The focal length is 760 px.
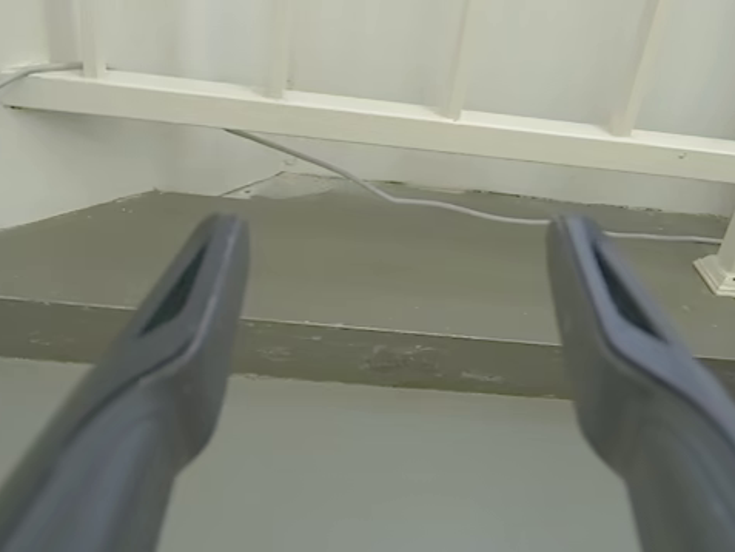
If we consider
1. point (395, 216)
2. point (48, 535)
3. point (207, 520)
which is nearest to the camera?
point (48, 535)

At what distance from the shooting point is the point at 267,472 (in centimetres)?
70.4

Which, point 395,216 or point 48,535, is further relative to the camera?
point 395,216

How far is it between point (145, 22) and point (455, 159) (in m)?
0.443

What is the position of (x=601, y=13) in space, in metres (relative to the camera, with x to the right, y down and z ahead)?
(0.312, -0.352, 0.977)

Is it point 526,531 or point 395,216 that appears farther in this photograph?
point 395,216

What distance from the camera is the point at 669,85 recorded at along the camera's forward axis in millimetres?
1036

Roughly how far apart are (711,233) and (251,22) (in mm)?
681

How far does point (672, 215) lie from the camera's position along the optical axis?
1.056m

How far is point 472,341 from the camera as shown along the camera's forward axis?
78.7 cm

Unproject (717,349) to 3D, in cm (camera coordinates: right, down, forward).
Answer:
(37.5, 7.7, 82.0)

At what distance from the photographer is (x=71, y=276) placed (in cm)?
78.4

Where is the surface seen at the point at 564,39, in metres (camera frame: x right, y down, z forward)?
(0.266, -0.322, 0.995)

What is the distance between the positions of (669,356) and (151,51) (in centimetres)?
86.6

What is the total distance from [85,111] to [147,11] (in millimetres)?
147

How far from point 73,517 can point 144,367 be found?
0.019 metres

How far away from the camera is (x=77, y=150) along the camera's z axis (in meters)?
0.847

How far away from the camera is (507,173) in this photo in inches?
41.32

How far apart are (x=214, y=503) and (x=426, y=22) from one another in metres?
0.647

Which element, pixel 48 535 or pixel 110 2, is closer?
pixel 48 535

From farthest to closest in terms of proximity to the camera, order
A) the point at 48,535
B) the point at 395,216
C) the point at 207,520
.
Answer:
the point at 395,216 → the point at 207,520 → the point at 48,535

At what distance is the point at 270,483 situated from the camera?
2.273ft

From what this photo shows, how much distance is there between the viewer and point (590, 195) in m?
1.062
